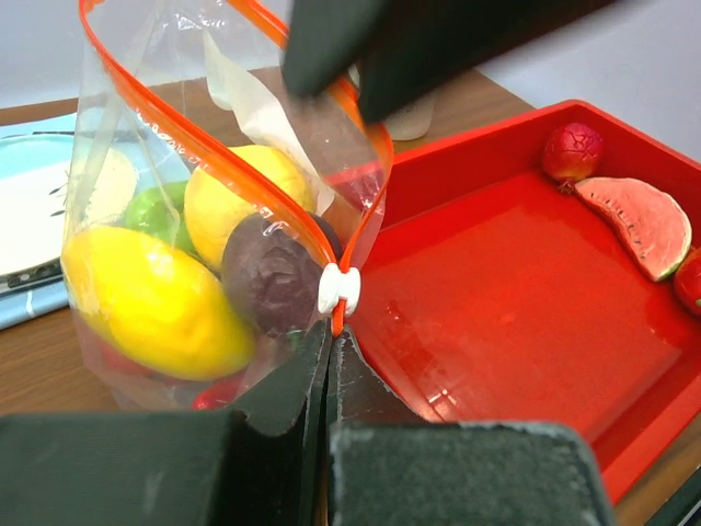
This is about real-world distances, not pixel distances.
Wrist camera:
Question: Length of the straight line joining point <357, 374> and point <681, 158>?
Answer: 50.4 cm

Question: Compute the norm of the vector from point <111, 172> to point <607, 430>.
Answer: 34.8 cm

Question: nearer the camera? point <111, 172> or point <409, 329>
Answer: point <111, 172>

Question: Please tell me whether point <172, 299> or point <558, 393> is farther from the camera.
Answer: point <558, 393>

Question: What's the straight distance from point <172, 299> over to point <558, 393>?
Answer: 29.3 cm

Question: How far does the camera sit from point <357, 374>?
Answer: 10.3 cm

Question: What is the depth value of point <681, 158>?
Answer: 44.5 cm

